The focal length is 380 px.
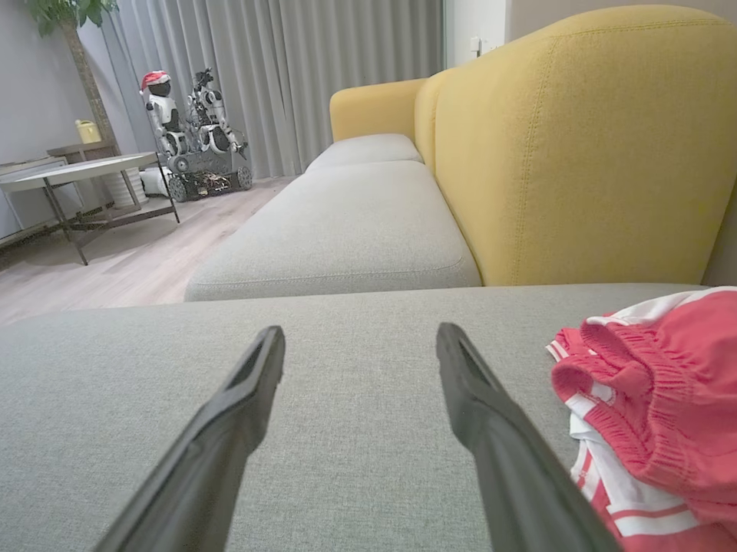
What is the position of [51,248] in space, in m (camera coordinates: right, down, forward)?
(-2.017, -0.183, 2.317)

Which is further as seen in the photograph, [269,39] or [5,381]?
[269,39]

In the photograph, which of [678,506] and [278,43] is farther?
[278,43]

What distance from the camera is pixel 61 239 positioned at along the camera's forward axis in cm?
246.7

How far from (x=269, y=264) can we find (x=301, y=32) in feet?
11.124

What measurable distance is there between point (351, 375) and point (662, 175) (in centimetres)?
48.1

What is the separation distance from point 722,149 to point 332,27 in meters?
3.528

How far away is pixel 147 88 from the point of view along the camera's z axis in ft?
10.832

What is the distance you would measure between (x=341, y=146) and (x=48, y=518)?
7.583 feet

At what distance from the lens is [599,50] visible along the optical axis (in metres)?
0.469

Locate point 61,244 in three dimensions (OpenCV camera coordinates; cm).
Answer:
(-198.0, -20.4, 235.7)

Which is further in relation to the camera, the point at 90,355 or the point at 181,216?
the point at 181,216

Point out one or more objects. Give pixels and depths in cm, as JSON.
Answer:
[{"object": "garment", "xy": [699, 406], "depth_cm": 19.0}]

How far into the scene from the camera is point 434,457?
244 millimetres

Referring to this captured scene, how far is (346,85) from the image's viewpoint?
3505mm

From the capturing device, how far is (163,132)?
3.344 m

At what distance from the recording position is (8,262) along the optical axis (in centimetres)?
213.6

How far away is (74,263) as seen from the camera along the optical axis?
1.972 m
